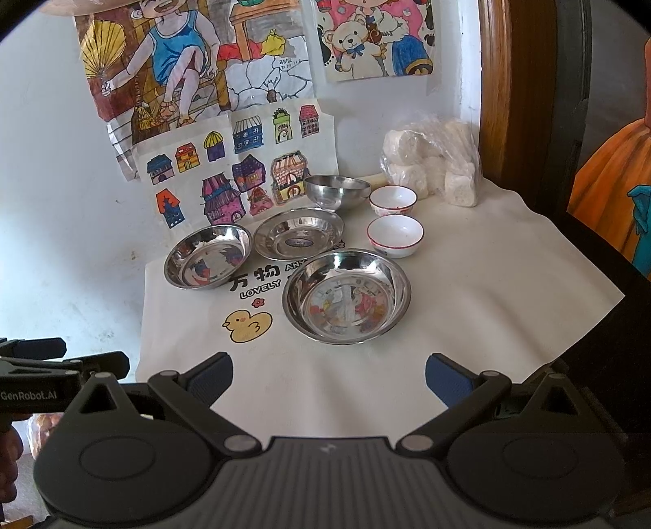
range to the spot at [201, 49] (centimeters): 35
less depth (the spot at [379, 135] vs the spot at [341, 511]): spot at [341, 511]
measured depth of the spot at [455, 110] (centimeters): 60
